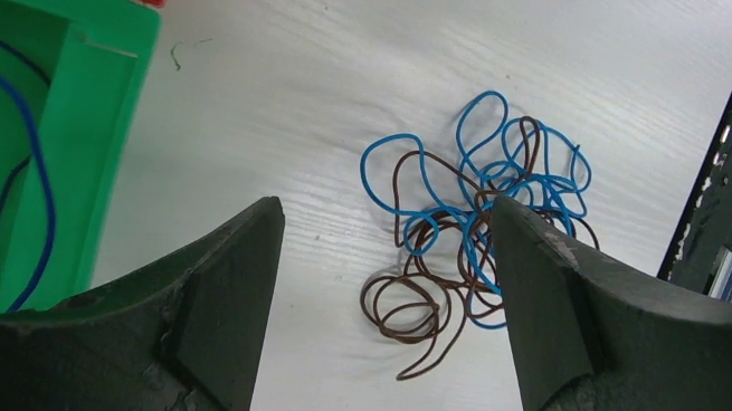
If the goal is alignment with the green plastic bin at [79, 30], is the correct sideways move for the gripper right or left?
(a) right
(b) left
(b) left
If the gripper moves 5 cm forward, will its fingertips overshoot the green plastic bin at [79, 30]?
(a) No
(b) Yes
(b) Yes
